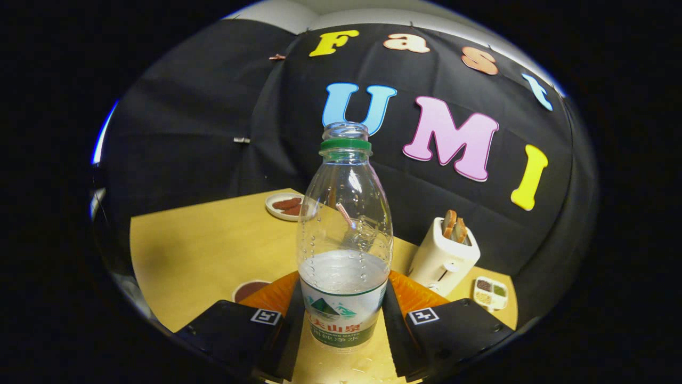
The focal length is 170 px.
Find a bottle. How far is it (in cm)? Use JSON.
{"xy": [344, 241], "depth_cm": 9.0}
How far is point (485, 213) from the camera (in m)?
0.53
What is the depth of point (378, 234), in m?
0.10
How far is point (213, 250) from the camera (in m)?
0.32
